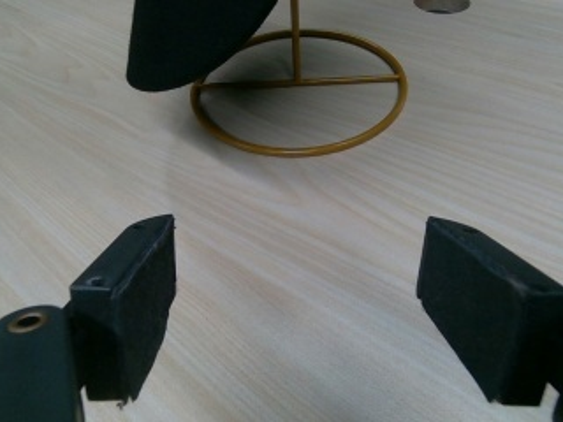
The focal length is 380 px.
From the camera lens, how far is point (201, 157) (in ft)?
0.81

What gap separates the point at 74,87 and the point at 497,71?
0.33m

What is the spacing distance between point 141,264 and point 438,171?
200 millimetres

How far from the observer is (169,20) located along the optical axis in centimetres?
16.3

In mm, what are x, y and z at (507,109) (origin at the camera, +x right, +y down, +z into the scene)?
(150, -67, 262)

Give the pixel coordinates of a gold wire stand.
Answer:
[301,152]

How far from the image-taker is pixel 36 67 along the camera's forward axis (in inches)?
13.06

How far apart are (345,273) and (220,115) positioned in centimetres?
14.9

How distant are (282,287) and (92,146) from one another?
170 millimetres

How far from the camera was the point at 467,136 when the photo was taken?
9.75 inches

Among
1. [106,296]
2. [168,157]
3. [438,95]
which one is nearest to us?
[106,296]

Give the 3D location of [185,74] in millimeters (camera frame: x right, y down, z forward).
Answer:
(-42, -59, 164)

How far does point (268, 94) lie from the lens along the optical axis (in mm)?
286

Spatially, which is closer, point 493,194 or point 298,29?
point 493,194

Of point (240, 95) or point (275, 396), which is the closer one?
point (275, 396)

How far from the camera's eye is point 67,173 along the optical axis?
0.24 meters

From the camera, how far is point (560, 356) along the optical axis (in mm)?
69

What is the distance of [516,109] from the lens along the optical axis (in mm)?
261
